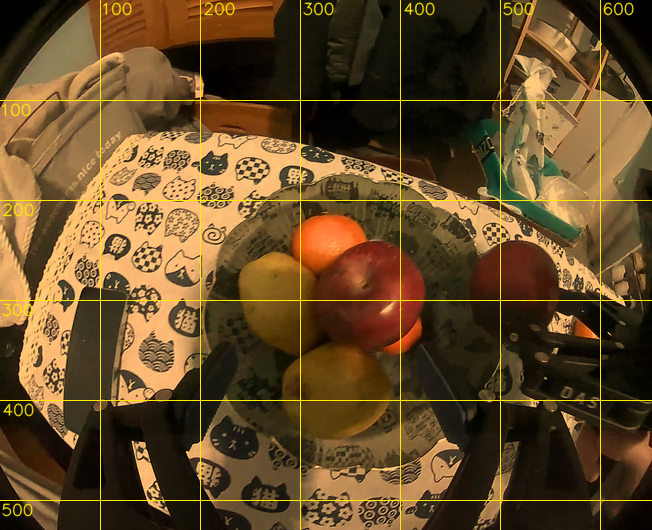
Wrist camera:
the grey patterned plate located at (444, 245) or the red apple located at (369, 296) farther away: the grey patterned plate
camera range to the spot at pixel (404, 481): 15.5 cm
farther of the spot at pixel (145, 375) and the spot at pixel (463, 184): the spot at pixel (463, 184)
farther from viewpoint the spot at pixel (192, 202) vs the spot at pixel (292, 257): the spot at pixel (192, 202)
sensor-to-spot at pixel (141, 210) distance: 22.6 cm
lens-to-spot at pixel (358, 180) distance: 24.9 cm
